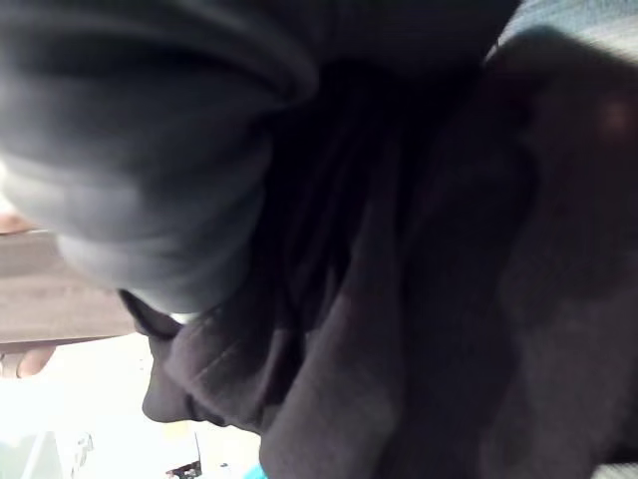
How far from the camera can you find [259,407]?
82mm

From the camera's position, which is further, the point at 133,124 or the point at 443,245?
the point at 443,245

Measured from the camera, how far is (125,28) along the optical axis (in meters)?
0.041

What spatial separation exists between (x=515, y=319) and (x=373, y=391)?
0.042m

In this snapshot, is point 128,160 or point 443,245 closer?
point 128,160

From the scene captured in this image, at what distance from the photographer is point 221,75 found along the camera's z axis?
0.174 feet

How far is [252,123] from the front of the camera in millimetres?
66

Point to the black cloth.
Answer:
(419, 300)

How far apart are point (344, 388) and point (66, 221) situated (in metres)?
0.069

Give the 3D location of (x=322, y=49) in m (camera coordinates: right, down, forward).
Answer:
(0.004, -0.045, 0.070)

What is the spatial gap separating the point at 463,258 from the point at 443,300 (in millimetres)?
12

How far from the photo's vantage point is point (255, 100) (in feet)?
0.197

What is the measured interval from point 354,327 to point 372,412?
1.9 cm

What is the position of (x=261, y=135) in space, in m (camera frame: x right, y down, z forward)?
(-0.009, -0.026, 0.069)

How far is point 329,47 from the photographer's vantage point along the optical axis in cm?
7.8

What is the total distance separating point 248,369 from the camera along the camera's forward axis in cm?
8.1

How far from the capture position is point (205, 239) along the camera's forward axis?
71 mm
